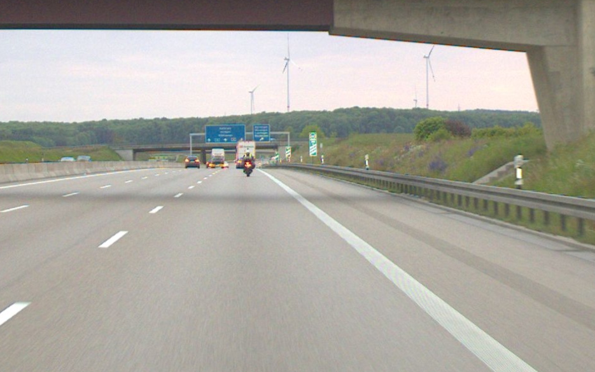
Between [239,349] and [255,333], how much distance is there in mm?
1384

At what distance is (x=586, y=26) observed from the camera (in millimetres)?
67786

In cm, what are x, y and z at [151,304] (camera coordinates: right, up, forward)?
(-139, -112, 2077)

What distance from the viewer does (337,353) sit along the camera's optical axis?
52.4 ft

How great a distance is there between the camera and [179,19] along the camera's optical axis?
67.7 meters

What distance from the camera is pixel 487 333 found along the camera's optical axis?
17.9 meters

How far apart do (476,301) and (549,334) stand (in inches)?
141

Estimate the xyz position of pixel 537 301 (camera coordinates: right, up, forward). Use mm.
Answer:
(2378, -1140, 21658)

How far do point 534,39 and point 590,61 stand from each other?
6.07 feet

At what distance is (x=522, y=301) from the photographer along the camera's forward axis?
2164cm

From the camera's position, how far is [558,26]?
6774cm

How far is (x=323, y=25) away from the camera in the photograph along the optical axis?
7102 centimetres

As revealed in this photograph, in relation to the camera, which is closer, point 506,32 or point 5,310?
point 5,310

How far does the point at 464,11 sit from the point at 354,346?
5163 centimetres

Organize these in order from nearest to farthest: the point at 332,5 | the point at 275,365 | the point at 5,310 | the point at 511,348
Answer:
the point at 275,365 → the point at 511,348 → the point at 5,310 → the point at 332,5

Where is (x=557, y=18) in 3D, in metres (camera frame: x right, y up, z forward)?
(8.07, 5.15, 67.77)

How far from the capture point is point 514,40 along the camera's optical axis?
68248 millimetres

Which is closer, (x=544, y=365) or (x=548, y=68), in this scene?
(x=544, y=365)

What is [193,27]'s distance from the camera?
71568mm

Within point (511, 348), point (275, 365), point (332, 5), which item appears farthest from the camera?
point (332, 5)

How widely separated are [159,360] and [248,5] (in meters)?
52.7

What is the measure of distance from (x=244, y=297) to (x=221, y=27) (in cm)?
5005

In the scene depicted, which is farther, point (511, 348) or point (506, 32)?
point (506, 32)
